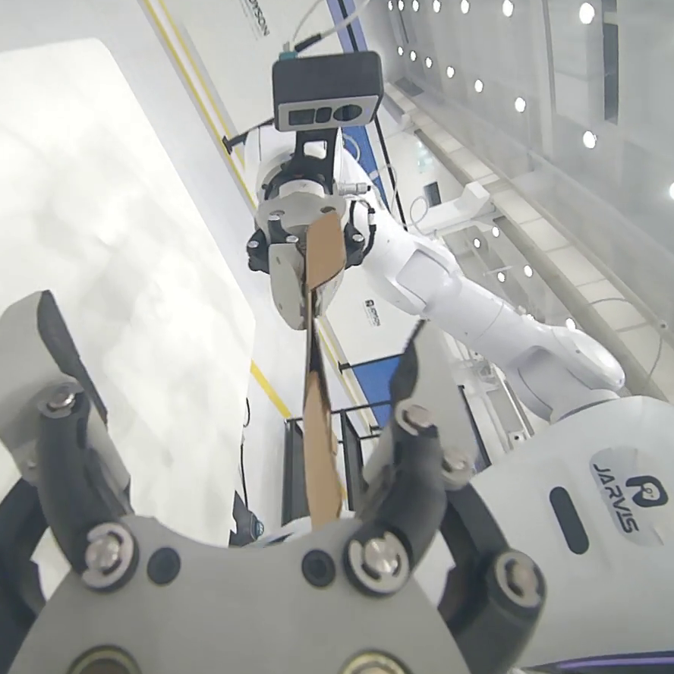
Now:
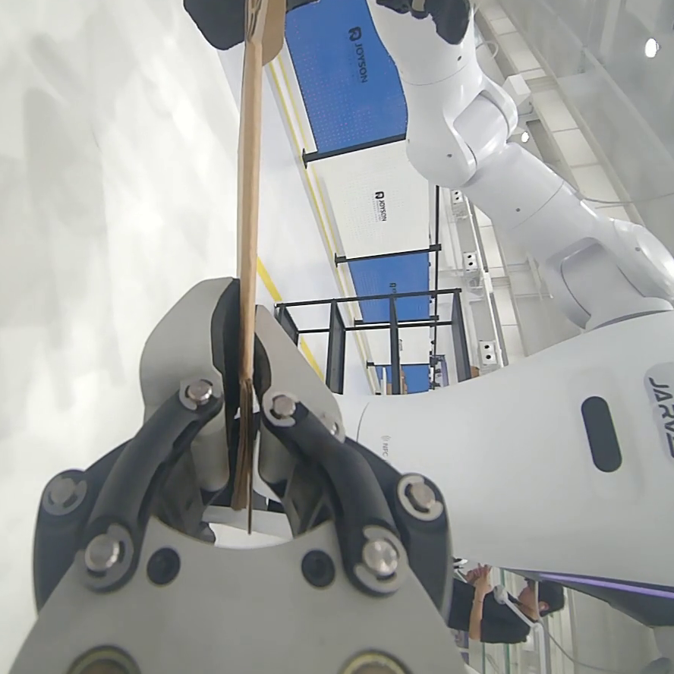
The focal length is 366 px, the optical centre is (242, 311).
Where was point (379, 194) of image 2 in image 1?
[369, 302]
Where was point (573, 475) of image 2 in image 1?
[553, 562]
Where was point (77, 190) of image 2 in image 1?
[122, 369]
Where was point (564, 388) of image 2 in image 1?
[533, 481]
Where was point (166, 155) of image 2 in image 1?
[181, 324]
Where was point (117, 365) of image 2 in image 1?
[153, 503]
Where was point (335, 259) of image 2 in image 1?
[339, 367]
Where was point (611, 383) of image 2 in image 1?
[566, 473]
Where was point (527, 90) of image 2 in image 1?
[486, 193]
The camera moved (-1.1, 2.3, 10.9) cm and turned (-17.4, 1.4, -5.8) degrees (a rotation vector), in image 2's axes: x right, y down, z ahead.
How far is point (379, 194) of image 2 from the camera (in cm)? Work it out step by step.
Same point in image 1: (369, 302)
Lens distortion: small
With the camera's turn undone = (369, 302) rotated by (17.4, -1.4, 5.8) degrees = (371, 201)
Parallax in x = 371 - 379 = -8 px, too small to triangulate
Depth ≈ 356.1 cm
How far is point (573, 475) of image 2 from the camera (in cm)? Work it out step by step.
Same point in image 1: (553, 562)
Lens distortion: too large to triangulate
Depth ≈ 31.3 cm
